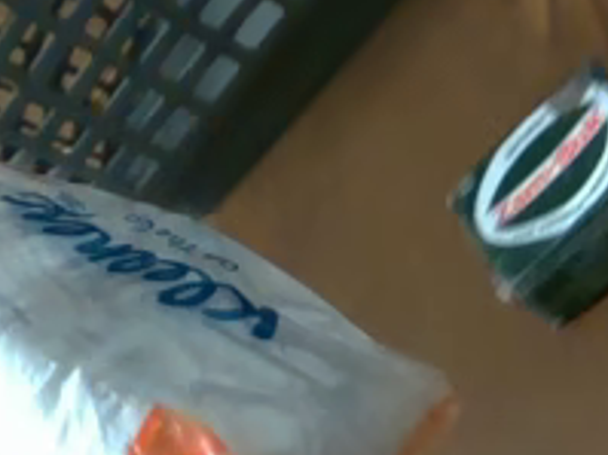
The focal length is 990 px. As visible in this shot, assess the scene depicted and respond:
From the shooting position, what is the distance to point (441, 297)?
37.4cm

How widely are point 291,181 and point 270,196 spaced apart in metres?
0.018

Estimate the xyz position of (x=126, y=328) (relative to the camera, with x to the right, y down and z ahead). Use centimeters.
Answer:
(-1.4, 0.8, 7.5)

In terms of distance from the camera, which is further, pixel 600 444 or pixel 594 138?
pixel 594 138

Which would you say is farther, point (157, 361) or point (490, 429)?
point (490, 429)

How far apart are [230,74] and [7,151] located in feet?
0.421

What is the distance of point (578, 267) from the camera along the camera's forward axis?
12.05 inches

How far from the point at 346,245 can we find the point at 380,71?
4.06 inches

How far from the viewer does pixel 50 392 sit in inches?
2.74

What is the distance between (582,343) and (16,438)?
26.2 cm

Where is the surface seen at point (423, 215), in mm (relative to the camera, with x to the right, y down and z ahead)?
(44, -4, 410)

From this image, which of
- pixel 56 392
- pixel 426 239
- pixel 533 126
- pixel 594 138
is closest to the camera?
pixel 56 392

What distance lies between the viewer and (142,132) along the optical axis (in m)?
0.537

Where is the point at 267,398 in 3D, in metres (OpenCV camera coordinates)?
(-0.003, 0.012, 0.068)

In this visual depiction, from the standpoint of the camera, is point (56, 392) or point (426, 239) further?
point (426, 239)

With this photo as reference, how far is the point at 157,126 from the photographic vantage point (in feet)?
1.761

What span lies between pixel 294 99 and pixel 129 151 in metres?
0.093

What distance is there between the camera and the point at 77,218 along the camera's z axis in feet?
0.305

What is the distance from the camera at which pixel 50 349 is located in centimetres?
7.2

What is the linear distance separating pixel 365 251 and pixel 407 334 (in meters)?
0.062

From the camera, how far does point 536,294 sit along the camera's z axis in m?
0.311

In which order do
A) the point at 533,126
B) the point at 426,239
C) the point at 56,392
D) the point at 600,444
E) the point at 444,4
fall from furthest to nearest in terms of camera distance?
the point at 444,4
the point at 426,239
the point at 533,126
the point at 600,444
the point at 56,392

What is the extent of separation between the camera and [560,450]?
296 mm
